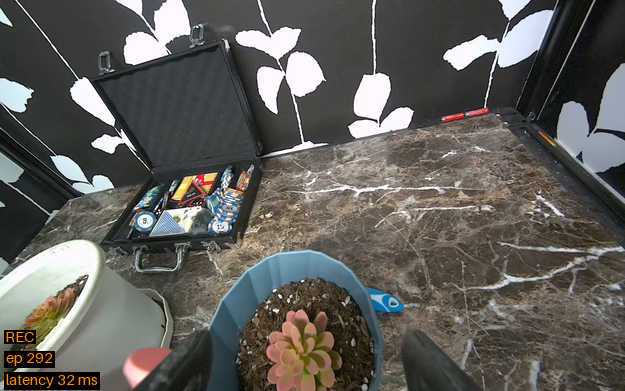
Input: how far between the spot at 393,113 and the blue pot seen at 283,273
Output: 41.7cm.
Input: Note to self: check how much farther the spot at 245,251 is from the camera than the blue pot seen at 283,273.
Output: 15.4cm.
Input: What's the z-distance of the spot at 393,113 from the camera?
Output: 51.4cm.
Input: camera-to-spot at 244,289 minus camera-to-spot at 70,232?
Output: -32.0cm.
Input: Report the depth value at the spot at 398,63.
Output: 45.2cm.
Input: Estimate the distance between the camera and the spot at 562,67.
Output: 43.1cm.
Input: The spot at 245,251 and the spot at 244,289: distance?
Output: 17.7cm.
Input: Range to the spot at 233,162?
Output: 50.4cm.
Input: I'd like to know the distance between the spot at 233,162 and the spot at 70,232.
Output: 43.8cm.
